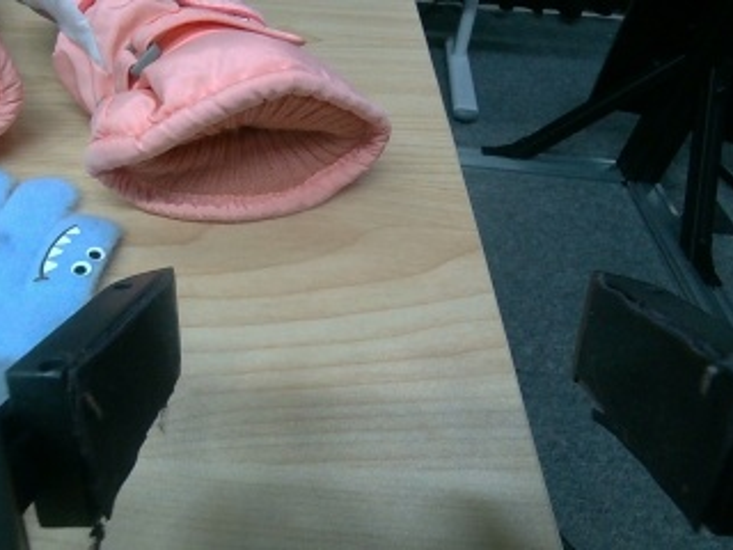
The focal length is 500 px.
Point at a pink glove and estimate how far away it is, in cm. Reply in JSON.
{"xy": [232, 159], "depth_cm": 18.0}
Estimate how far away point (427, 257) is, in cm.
16.8
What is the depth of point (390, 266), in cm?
16.4
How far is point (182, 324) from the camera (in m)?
0.144
